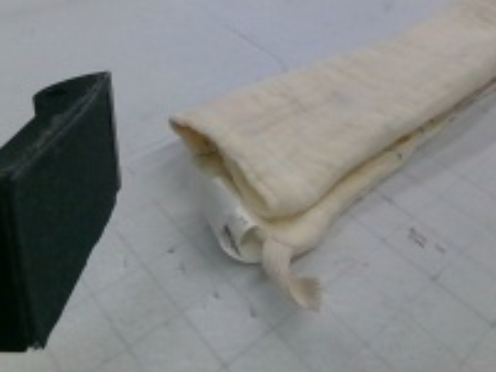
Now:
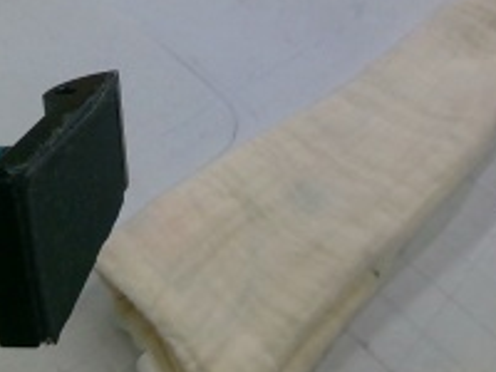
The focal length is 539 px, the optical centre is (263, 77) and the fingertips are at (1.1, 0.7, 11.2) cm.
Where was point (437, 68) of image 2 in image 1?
[452, 33]
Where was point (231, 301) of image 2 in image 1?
[281, 156]
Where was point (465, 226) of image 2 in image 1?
[477, 137]
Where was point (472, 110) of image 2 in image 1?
[478, 49]
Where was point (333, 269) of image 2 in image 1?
[361, 136]
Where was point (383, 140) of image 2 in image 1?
[403, 68]
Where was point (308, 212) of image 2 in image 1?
[342, 107]
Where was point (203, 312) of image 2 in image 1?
[261, 156]
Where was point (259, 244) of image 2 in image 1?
[302, 127]
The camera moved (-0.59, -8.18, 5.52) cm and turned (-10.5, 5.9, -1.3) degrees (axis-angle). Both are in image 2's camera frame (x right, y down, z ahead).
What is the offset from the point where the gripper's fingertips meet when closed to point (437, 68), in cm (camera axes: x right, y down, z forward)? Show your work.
Same point in image 1: (452, 33)
Lens distortion: small
Corrected for the turn = (452, 33) rotated by (10.5, -5.9, 1.3) degrees = (398, -62)
Disparity in y = -62 - 68 = -130 px
Pixels from centre = -62 - 77 = -139 px
Depth = (focal length * move down - pixels from centre * move ahead) / disparity = (539 * (-8.18) - (-139) * 5.52) / (-130) = (-4409.02 - (-767.28)) / (-130) = -3641.74 / (-130) = 28.0 cm
Right of the camera = (x - centre x) * depth / focal length = (437 - 263) * 28.0 / 539 = 9.0 cm
Down from the camera = (y - centre y) * depth / focal length = (68 - 77) * 28.0 / 539 = -0.5 cm
Offset = (right, down, depth) - fingertips = (9.0, -0.5, 28.0) - (1.1, 0.7, 11.2) = (7.9, -1.2, 16.8) cm
If I closed now, would that point be between the fingertips? no
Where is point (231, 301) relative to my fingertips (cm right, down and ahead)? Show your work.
Same point in image 1: (281, 156)
Lens distortion: small
Corrected for the turn = (281, 156) rotated by (10.5, -5.9, 1.3) degrees = (225, 56)
Disparity in y = 56 - 301 = -245 px
Pixels from centre = 56 - 77 = -21 px
Depth = (focal length * move down - pixels from centre * move ahead) / disparity = (539 * (-8.18) - (-21) * 5.52) / (-245) = (-4409.02 - (-115.92)) / (-245) = -4293.1 / (-245) = 17.5 cm
Right of the camera = (x - centre x) * depth / focal length = (231 - 263) * 17.5 / 539 = -1.0 cm
Down from the camera = (y - centre y) * depth / focal length = (301 - 77) * 17.5 / 539 = 7.3 cm
Offset = (right, down, depth) - fingertips = (-1.0, 7.3, 17.5) - (1.1, 0.7, 11.2) = (-2.1, 6.6, 6.3) cm
If I closed now, would that point be between the fingertips? no
